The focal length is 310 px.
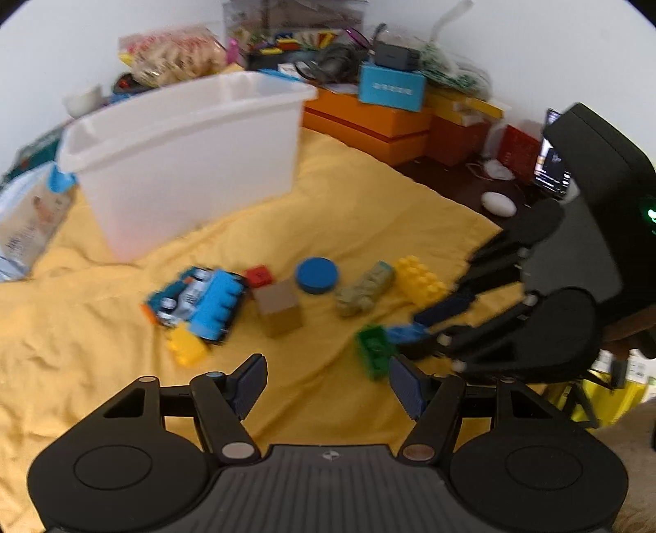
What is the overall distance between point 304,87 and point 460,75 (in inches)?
12.17

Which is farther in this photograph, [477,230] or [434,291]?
[477,230]

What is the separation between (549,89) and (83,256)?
0.78 m

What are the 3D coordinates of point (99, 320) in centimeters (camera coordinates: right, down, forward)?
(-19.9, 3.1, 20.9)

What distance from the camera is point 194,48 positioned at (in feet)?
1.50

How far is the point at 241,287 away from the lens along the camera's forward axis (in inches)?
9.17

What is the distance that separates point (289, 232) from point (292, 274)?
0.06 m

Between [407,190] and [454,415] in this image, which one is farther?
[407,190]

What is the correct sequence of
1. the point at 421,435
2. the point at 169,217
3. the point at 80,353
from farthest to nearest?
1. the point at 169,217
2. the point at 80,353
3. the point at 421,435

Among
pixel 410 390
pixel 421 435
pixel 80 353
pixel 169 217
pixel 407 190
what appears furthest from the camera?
pixel 407 190

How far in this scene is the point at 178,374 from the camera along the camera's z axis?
0.649 feet

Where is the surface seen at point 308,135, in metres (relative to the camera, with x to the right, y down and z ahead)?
(-0.034, -0.244, 0.456)

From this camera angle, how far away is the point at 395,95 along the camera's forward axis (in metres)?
0.38

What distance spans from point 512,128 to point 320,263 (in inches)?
20.05

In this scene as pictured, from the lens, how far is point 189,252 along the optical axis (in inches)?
10.99

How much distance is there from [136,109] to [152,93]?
0.102 ft

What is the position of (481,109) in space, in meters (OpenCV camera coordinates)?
(0.256, -0.295, 0.404)

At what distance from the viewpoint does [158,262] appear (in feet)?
0.87

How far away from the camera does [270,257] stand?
0.28 meters

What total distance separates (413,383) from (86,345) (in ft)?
0.82

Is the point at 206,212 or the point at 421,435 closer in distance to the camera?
the point at 421,435

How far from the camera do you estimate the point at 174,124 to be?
21.0 cm

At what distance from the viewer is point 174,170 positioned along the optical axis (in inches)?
9.63
